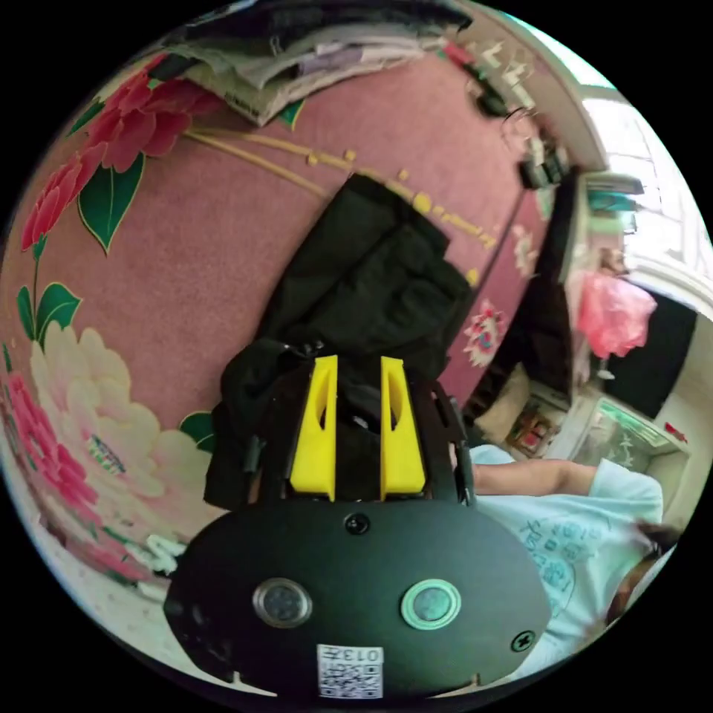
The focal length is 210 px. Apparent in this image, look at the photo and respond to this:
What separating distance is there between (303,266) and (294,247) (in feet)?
0.12

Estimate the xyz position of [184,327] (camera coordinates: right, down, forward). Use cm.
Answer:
(-23.8, -4.7, 22.3)

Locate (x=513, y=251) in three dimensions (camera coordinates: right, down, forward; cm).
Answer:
(36.2, -26.1, 37.1)

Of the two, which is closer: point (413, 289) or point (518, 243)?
point (413, 289)

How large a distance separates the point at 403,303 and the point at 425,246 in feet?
0.27

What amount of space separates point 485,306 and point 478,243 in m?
0.13

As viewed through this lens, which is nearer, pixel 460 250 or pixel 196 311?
pixel 196 311

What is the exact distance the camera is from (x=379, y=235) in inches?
9.40

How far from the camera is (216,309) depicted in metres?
0.23

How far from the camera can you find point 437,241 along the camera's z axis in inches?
9.56

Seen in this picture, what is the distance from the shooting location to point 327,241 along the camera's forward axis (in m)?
0.23

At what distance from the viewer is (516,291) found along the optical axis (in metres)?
0.42

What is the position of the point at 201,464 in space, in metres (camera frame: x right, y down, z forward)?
(-0.285, 0.184, 0.286)

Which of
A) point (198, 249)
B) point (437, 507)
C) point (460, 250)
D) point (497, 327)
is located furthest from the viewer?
point (497, 327)

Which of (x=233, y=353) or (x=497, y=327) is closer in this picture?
(x=233, y=353)

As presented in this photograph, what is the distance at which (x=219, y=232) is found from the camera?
20.0 cm

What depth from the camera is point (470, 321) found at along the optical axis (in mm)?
393

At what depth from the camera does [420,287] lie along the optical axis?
0.26 meters

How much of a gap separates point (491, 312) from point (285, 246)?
429 millimetres

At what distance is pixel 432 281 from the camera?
256mm

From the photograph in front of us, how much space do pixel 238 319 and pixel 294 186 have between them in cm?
19.4

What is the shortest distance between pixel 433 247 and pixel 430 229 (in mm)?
26

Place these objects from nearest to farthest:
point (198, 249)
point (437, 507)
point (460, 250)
1. point (437, 507)
2. point (198, 249)
3. point (460, 250)
